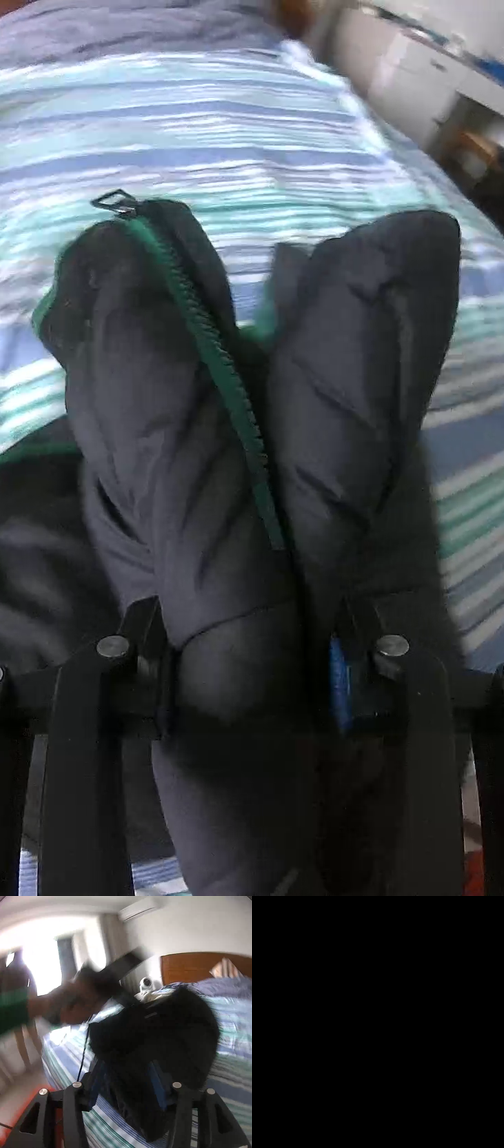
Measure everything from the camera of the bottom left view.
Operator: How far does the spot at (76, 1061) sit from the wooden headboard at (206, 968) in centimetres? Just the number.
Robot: 187.4
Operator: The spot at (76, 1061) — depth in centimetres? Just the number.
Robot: 43.4
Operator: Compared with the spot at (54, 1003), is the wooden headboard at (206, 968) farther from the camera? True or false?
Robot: True.
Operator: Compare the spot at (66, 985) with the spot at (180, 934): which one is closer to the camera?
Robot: spot at (66, 985)
